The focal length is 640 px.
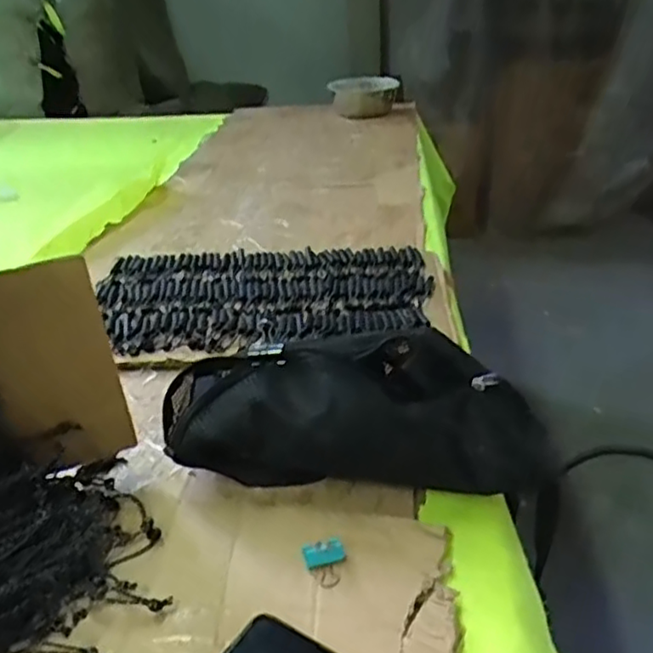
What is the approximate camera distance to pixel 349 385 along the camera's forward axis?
0.445 meters

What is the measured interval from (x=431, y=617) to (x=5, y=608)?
0.243 meters

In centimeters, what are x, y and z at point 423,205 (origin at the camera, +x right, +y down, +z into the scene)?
(15.2, -18.9, 100.2)

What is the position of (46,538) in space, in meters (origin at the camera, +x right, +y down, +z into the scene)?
(-0.175, 0.133, 0.403)

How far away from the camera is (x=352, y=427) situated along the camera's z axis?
448 millimetres

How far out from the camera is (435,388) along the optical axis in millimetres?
454

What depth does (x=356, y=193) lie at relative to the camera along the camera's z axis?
1015 mm

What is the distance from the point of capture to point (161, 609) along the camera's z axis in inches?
15.20

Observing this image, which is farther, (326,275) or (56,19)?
(56,19)

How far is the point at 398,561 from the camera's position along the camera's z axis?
41.6cm

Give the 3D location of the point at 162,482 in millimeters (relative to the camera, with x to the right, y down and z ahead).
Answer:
(-125, 119, 491)

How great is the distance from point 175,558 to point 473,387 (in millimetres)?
232

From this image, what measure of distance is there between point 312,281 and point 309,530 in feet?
1.232

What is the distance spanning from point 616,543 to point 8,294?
1.620 metres

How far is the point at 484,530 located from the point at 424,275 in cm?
37.1

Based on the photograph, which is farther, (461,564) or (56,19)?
(56,19)

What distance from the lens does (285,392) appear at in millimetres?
447

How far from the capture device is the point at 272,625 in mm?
364

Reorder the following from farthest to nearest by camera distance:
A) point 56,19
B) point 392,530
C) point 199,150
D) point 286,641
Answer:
point 56,19, point 199,150, point 392,530, point 286,641

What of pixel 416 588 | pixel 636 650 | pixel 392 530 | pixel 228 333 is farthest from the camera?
pixel 636 650

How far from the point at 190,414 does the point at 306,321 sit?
0.784 ft

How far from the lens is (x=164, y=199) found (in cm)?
107.5
